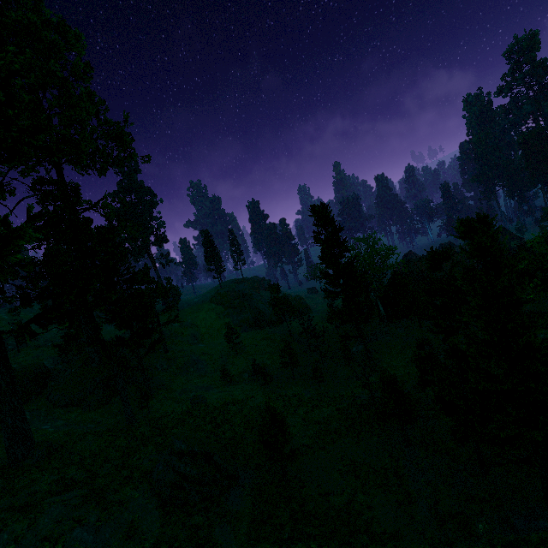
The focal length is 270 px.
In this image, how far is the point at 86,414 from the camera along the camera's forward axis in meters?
34.7

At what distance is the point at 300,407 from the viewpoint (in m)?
32.2

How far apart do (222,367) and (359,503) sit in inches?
1063

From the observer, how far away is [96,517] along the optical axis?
54.5ft

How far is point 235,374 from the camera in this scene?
45031 millimetres

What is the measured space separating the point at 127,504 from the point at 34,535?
4571 millimetres

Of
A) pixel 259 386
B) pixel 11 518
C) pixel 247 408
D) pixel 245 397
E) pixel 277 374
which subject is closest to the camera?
pixel 11 518

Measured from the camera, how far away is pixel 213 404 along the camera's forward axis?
115ft

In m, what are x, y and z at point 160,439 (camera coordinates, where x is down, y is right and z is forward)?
(16.51, -11.30, 27.30)

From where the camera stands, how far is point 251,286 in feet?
257

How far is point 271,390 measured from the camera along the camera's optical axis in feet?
125

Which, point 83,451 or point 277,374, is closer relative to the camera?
point 83,451

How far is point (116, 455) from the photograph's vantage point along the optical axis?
25.6 meters

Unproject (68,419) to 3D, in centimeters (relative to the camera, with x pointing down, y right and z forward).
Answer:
(1791, -2531, 3381)

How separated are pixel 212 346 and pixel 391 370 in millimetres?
32189

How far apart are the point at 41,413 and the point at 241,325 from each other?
118 ft

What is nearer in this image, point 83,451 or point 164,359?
point 83,451

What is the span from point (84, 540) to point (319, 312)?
5990 cm

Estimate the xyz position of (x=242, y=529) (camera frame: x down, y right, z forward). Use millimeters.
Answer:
(15902, -1944, 17047)

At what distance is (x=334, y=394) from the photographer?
3528 cm

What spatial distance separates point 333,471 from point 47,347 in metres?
53.5

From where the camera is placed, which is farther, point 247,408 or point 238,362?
point 238,362

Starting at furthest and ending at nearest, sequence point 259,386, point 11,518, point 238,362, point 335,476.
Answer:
1. point 238,362
2. point 259,386
3. point 335,476
4. point 11,518
